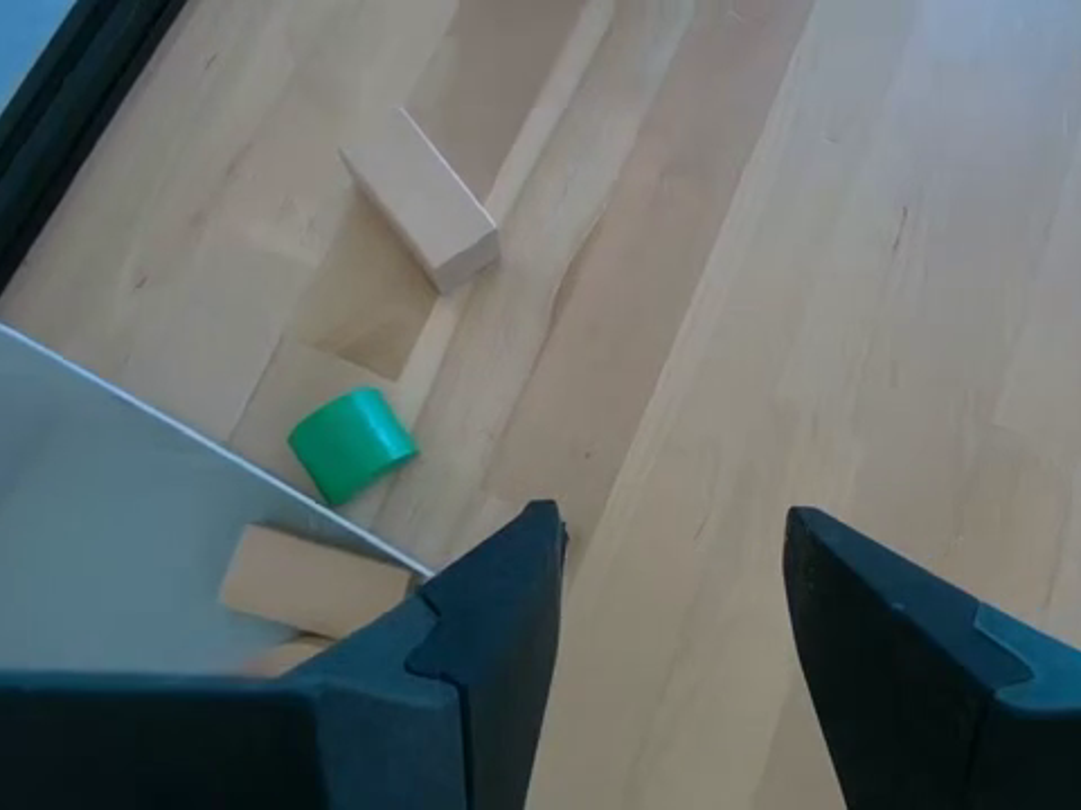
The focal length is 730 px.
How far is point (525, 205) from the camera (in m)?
0.31
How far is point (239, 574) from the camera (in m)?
0.25
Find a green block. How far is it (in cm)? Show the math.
Position in the image: (350, 442)
Edge pixels: (306, 472), (392, 414)
Size in the image = sqrt((392 - 306)^2 + (472 - 414)^2) = 104 px
Actual size: about 3.7 cm
Depth = focal length * actual size / size in the image = 730 * 3.7 / 104 = 26.0 cm
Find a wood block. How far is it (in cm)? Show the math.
Position in the image: (401, 169)
Edge pixels: (370, 133), (478, 271)
Size in the image = sqrt((478 - 370)^2 + (271 - 133)^2) = 175 px
Actual size: about 6.5 cm
Depth = focal length * actual size / size in the image = 730 * 6.5 / 175 = 27.1 cm
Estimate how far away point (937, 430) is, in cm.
31.1
